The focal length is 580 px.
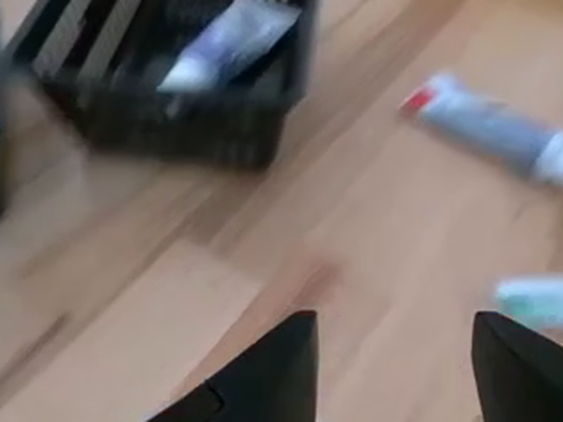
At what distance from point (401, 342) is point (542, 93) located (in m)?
0.178

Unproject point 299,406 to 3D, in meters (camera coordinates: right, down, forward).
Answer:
(0.003, 0.029, 0.086)

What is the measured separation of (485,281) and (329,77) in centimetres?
14.0

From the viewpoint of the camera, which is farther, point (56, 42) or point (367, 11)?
point (367, 11)

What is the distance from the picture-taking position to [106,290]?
0.742 ft

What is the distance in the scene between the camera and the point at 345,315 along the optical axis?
22.1cm

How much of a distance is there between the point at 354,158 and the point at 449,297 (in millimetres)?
83

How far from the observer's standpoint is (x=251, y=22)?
12.18 inches

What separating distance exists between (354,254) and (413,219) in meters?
0.034

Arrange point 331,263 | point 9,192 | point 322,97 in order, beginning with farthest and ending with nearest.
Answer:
point 322,97
point 9,192
point 331,263

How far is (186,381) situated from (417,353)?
0.276 feet

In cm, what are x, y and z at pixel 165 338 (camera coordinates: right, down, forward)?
(-4.2, 4.7, 21.4)

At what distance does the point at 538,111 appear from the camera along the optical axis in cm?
29.9

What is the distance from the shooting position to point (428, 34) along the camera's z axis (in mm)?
338

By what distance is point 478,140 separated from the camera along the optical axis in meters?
0.273

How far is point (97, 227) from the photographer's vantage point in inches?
9.64

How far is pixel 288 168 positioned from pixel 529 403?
0.655 feet

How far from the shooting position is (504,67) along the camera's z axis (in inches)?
12.68

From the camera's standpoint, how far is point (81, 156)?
27.0 centimetres

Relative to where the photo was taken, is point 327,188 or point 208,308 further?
point 327,188

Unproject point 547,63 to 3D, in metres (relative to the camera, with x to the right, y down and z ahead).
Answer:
(0.155, -0.086, 0.326)

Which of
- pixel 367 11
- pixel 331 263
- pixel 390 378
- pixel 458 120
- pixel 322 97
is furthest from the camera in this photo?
pixel 367 11

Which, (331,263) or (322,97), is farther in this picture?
(322,97)
